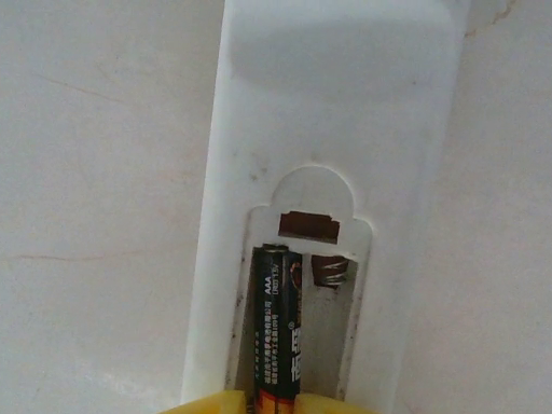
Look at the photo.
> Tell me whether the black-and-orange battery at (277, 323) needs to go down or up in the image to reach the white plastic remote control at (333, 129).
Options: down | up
up
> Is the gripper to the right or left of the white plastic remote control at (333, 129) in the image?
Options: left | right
left
